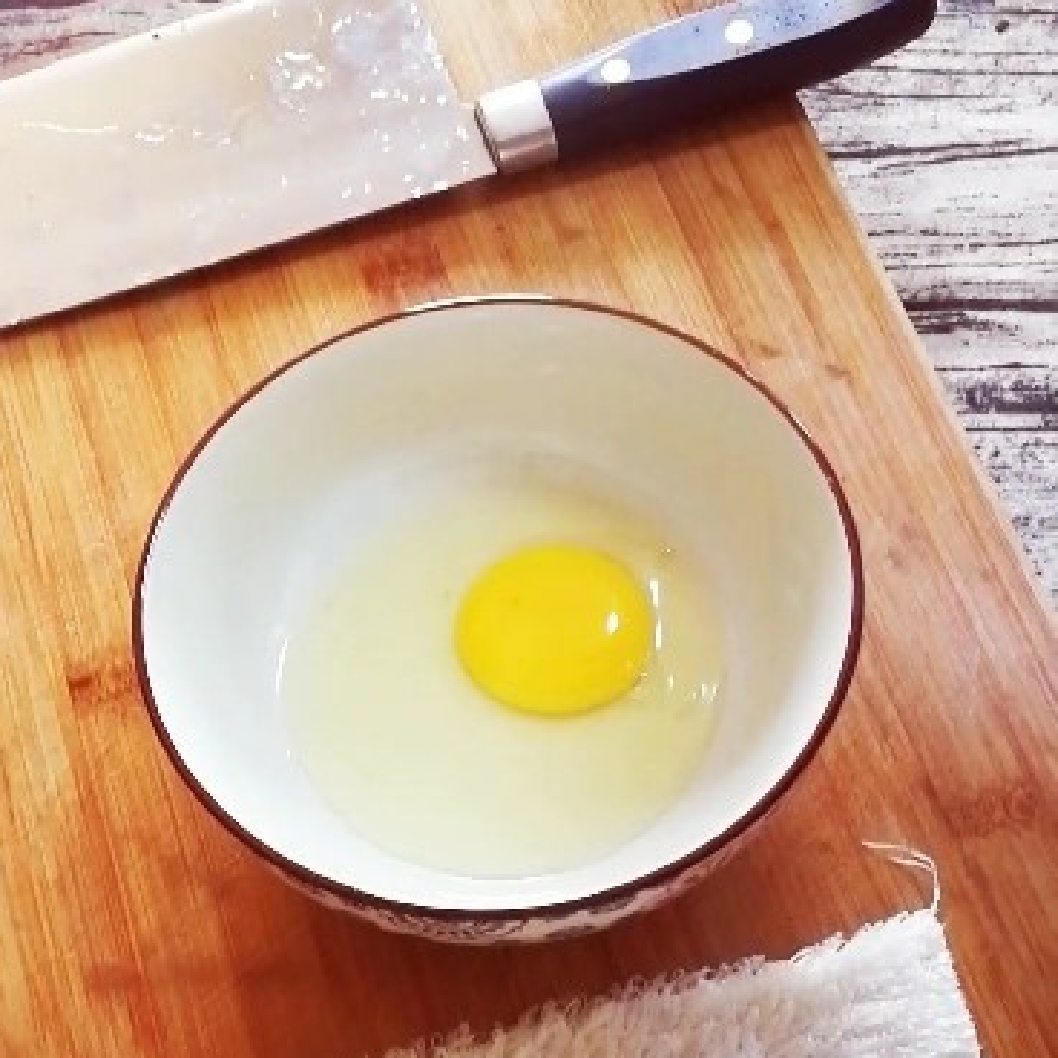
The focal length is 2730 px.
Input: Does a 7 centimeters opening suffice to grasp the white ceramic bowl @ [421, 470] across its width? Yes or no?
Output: No.
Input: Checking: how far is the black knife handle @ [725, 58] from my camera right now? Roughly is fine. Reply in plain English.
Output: Somewhere near 64 centimeters.
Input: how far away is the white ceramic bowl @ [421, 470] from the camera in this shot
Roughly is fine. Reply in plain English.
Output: The depth is 59 centimeters.
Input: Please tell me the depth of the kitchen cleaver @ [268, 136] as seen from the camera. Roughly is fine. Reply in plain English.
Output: Estimated at 66 centimeters.
